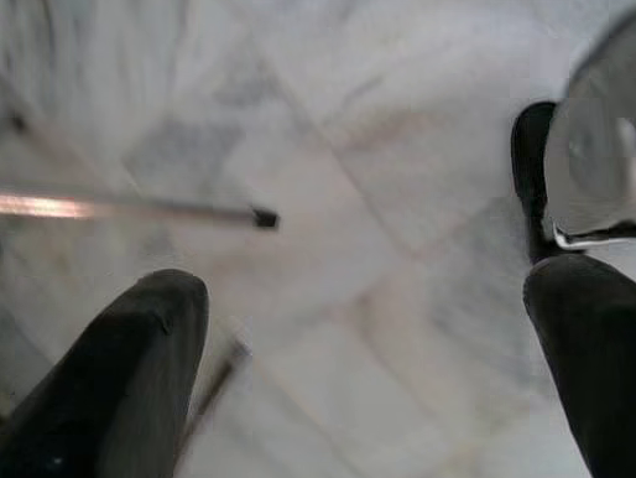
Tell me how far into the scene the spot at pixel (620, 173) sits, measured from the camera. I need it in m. 0.221 m
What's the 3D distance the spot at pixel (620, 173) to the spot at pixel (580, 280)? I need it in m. 0.169 m
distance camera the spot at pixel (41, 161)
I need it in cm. 81.7 cm
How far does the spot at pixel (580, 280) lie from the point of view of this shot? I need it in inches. 3.3 in
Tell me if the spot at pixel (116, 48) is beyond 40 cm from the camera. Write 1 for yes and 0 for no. 1
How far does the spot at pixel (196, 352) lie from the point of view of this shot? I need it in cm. 9.6 cm
